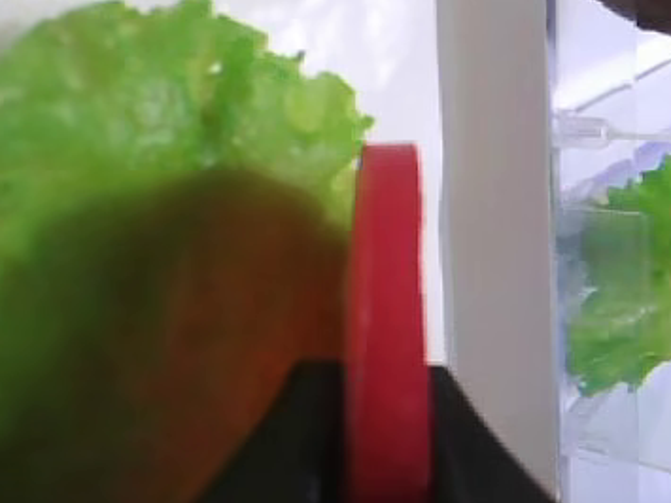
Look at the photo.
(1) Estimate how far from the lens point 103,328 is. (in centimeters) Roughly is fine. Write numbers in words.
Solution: twelve centimetres
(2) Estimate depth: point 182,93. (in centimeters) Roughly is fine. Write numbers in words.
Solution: twelve centimetres
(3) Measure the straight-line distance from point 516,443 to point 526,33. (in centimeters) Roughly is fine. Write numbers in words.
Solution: eleven centimetres
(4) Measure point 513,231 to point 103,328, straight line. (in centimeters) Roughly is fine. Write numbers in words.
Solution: thirteen centimetres
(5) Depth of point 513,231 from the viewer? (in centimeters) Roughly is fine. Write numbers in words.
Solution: twenty-three centimetres
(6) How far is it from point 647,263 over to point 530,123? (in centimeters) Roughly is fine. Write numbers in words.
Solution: eight centimetres
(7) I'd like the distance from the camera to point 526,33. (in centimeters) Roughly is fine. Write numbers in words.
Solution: twenty-one centimetres
